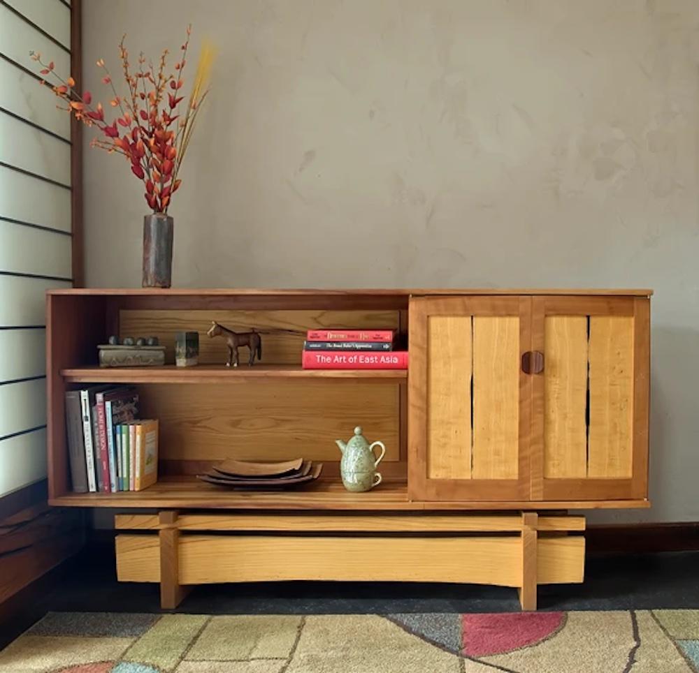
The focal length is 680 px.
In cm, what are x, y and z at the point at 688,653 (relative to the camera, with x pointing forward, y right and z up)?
(169, 84, -79)

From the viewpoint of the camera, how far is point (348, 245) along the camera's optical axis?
2.40 meters

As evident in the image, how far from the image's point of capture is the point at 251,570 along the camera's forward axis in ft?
6.56

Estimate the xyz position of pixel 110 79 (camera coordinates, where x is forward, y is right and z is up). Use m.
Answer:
(2.24, -0.79, 0.85)

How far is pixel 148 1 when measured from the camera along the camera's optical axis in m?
2.38

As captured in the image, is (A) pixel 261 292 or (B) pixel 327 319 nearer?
(A) pixel 261 292

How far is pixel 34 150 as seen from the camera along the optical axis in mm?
2111

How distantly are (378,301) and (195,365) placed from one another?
639 mm

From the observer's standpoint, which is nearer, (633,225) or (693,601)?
(693,601)

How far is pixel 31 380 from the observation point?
6.90ft

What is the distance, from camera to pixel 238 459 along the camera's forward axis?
2346mm

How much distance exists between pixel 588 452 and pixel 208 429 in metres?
1.24

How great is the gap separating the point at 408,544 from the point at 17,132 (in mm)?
1674

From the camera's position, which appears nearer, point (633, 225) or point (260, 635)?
point (260, 635)

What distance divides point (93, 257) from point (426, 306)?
123cm

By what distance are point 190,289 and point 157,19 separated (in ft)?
3.25

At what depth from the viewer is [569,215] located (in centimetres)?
239

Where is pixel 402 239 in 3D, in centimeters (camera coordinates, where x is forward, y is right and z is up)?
(240, 19, 34)

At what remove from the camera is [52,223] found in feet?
7.29

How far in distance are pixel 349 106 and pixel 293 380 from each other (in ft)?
3.21

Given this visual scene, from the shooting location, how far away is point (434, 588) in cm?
213
